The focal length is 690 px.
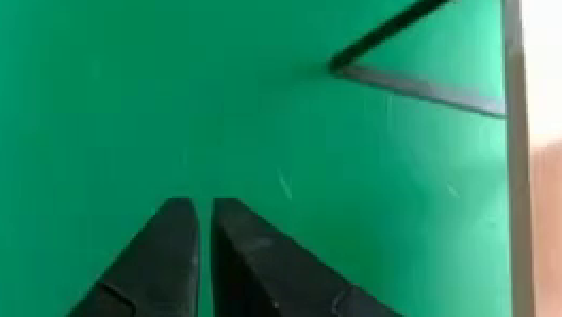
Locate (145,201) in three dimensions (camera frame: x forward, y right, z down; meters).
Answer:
(0.361, -0.072, 0.022)

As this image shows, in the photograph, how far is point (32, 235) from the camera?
1.081 feet

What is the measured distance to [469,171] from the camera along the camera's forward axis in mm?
465

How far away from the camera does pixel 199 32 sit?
15.76 inches

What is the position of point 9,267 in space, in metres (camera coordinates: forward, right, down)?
(0.321, -0.131, 0.053)

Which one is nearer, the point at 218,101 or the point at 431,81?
the point at 218,101

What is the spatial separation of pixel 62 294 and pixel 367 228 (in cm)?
18.0

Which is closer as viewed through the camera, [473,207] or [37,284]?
[37,284]

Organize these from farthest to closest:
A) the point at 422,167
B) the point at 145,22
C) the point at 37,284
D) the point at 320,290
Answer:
the point at 422,167 > the point at 145,22 > the point at 37,284 > the point at 320,290

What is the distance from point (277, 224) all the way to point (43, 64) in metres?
0.15

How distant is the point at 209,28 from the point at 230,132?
64 millimetres

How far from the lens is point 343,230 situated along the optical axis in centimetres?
41.3

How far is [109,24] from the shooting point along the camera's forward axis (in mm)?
375

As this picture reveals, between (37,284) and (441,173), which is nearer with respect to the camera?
(37,284)

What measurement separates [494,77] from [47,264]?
322 mm

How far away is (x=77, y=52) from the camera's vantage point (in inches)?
14.28

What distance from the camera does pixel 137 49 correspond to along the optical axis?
379mm

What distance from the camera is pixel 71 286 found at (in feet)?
1.09

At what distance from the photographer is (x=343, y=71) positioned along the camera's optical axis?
439mm

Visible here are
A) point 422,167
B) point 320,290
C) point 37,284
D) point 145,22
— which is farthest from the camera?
point 422,167

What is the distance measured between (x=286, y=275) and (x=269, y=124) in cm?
33.0

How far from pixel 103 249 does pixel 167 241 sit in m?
0.27

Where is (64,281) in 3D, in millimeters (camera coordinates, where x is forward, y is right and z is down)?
(332, -106, 61)
